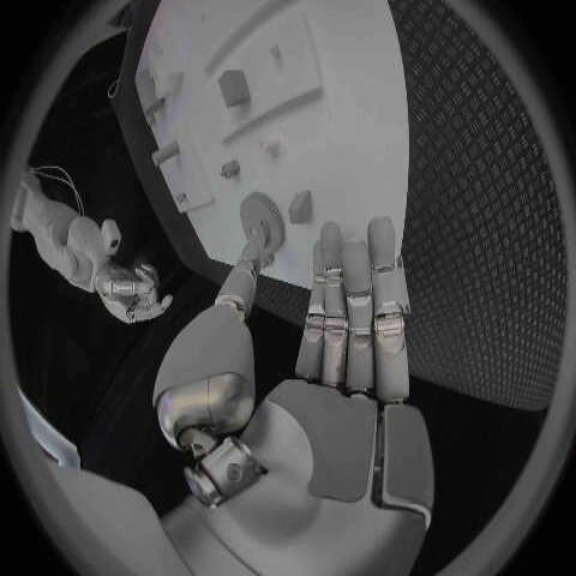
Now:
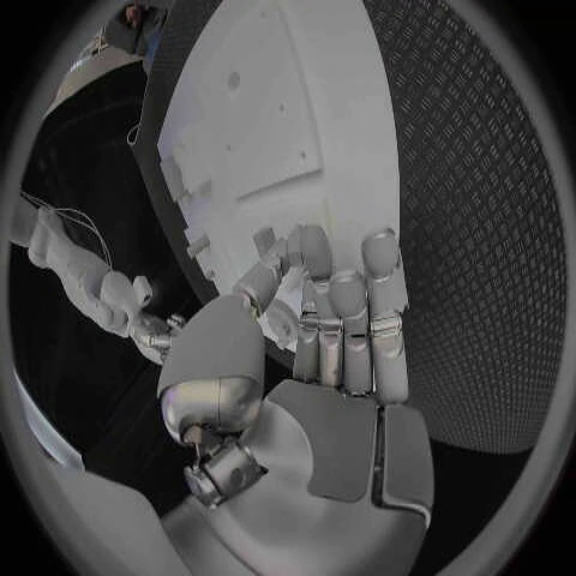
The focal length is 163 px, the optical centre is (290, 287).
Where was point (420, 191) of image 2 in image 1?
moved
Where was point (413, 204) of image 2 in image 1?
moved
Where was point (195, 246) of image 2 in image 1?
[162, 152]
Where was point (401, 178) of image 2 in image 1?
moved
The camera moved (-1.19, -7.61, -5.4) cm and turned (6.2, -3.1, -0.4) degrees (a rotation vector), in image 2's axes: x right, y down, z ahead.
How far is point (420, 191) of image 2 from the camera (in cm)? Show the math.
Same point in image 1: it moved, so can't triangulate
Depth by eye ≈ 7.6 cm
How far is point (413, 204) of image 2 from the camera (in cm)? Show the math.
Same point in image 1: it moved, so can't triangulate
Depth by eye ≈ 8.3 cm
